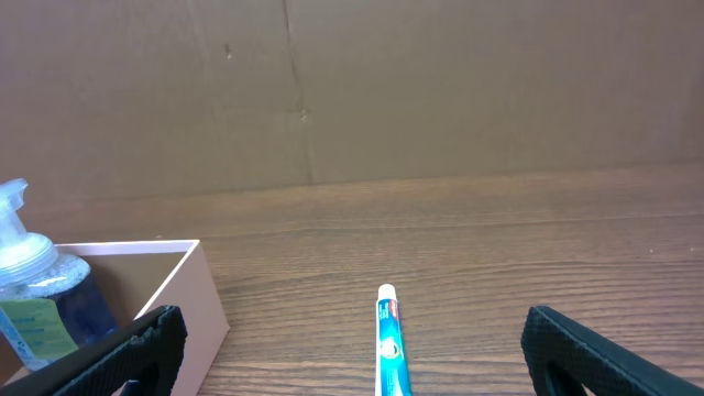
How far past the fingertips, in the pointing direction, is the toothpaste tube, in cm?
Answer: About 12.2 centimeters.
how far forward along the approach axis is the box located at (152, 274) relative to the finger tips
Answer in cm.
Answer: About 19.3 centimeters.
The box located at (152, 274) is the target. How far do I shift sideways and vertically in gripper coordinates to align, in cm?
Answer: Left by 18.2 centimeters, then down by 12.9 centimeters.
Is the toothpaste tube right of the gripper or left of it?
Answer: Right.
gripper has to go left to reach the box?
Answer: Yes.
